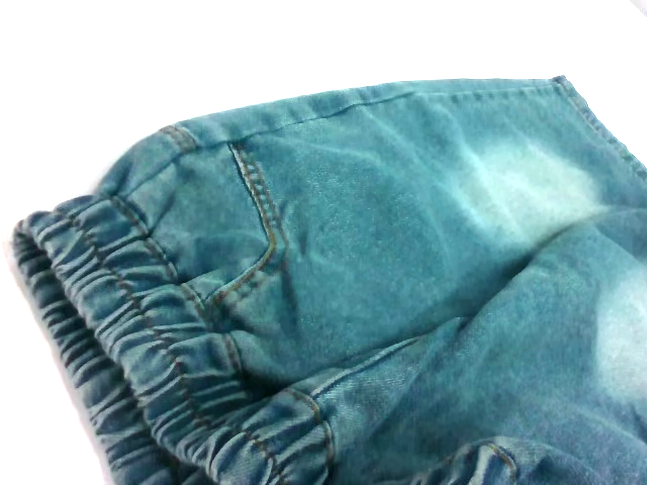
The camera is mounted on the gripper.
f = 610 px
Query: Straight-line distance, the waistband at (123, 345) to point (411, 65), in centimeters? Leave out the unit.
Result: 32.4
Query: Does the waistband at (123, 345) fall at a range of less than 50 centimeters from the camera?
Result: Yep
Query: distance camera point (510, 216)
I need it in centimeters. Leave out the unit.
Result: 38.9
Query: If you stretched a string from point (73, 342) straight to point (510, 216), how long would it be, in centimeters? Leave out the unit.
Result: 27.4
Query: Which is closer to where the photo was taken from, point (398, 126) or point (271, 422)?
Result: point (271, 422)
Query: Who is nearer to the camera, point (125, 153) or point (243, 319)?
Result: point (243, 319)
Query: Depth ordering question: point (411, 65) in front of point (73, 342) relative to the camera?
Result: Nope
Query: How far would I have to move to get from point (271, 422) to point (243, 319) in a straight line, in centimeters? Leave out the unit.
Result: 4.3
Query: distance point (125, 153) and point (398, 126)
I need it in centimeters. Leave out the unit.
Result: 17.4
